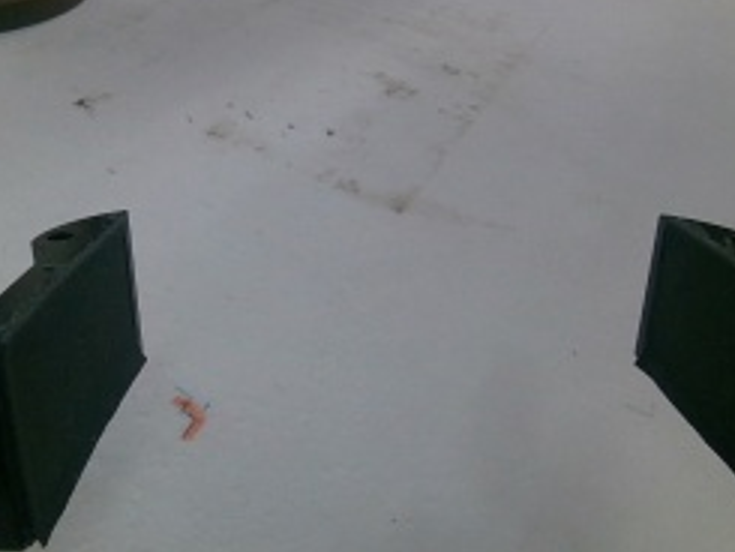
(1) I'd like the distance from the camera to the point at (304, 229).
Solution: 19.0 cm.
(2) Give the depth of the point at (730, 169) relative to the camera.
Solution: 24.2 cm.
(3) depth from camera for the point at (448, 136)
Solution: 23.5 cm.
(4) distance from camera to the point at (487, 115)?
Solution: 25.0 cm.
(5) how much further is the point at (625, 124) than the point at (67, 436) from the cam
Solution: 17.9 cm.
(6) Camera distance of the point at (127, 328)?
Solution: 9.7 cm.
